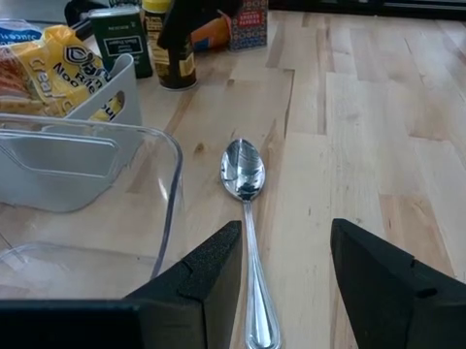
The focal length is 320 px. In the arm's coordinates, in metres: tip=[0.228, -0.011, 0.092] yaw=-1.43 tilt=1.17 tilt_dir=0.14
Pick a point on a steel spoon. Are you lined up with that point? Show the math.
Steel spoon: at (244, 184)
Spot straight below the gripper: (274, 343)
Error right in the picture ~ -0.022 m
Error up in the picture ~ 0.121 m
Picture right, in the arm's axes = (cos(yaw), sin(yaw)) = (cos(-1.43), sin(-1.43)) = (0.140, -0.990)
Picture up, in the arm's axes = (-sin(yaw), cos(yaw)) = (0.990, 0.140)
Move = error right * picture right + error up * picture up = -0.022 * (0.140, -0.990) + 0.121 * (0.990, 0.140) = (0.117, 0.039) m
Target = tip + move = (0.228, -0.011) + (0.117, 0.039) = (0.345, 0.028) m
Distance to move = sqrt(0.117**2 + 0.039**2) = 0.123 m
Lined up (within 0.02 m)? 0.123 >= 0.02, so no
